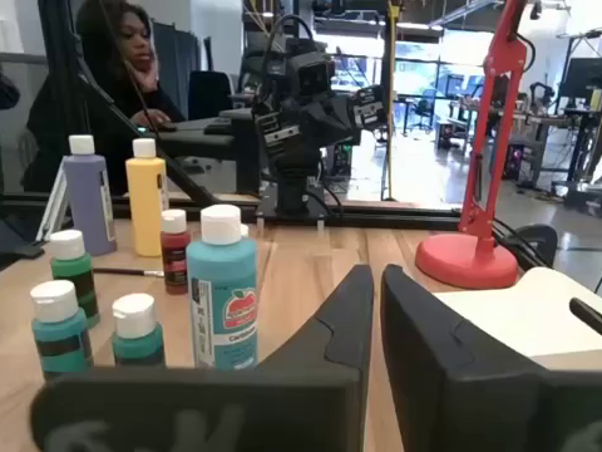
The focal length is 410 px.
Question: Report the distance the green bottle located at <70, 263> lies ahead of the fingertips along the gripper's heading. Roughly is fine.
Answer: The green bottle located at <70, 263>: 26 centimeters.

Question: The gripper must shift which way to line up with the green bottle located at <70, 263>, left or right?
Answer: That's left.

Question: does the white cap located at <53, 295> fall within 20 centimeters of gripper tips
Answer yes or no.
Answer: No.

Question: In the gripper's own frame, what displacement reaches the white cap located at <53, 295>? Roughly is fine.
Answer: Go 22 centimeters left, 9 centimeters down and 16 centimeters forward.

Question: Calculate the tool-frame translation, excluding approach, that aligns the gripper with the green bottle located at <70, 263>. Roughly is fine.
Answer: Go 27 centimeters left and 11 centimeters down.

